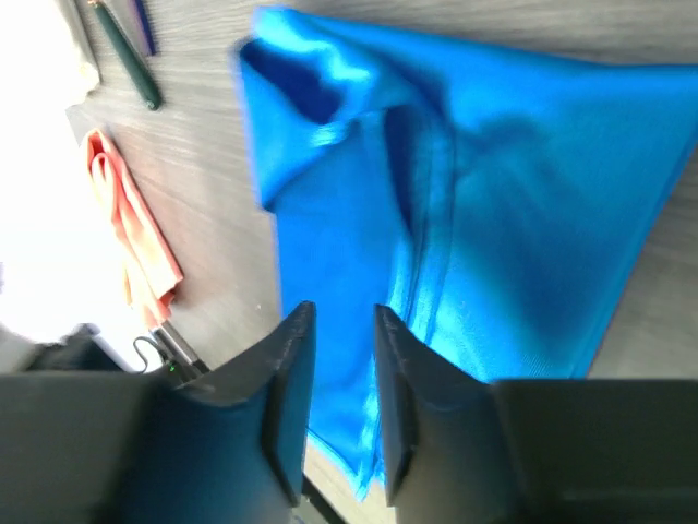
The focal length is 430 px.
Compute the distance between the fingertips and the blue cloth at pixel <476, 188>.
Roughly 2.4 inches.
